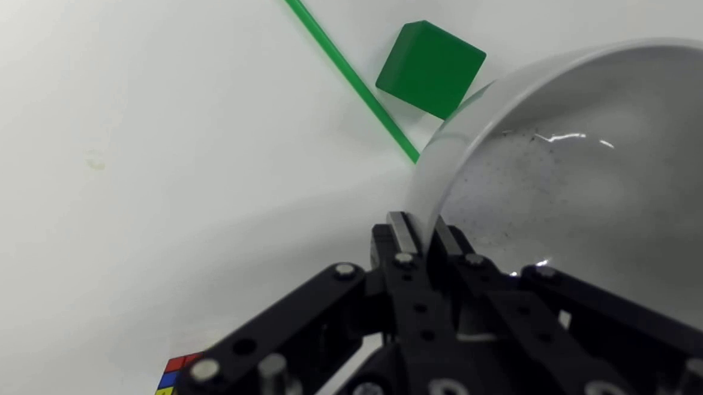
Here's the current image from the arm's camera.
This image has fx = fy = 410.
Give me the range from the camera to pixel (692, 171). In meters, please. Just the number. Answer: 0.188
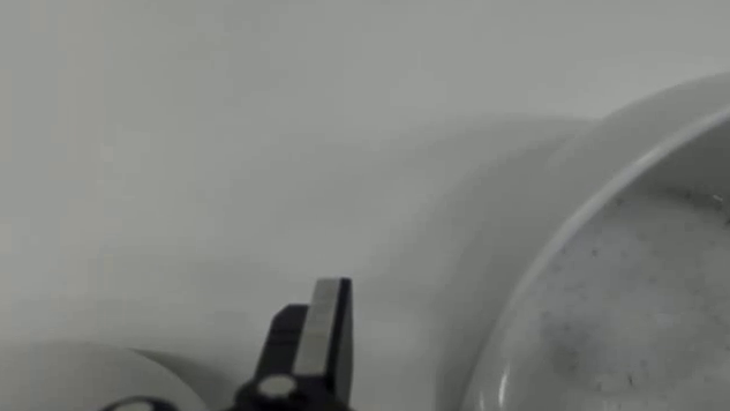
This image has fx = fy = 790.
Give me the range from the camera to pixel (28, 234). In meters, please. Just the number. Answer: 0.201
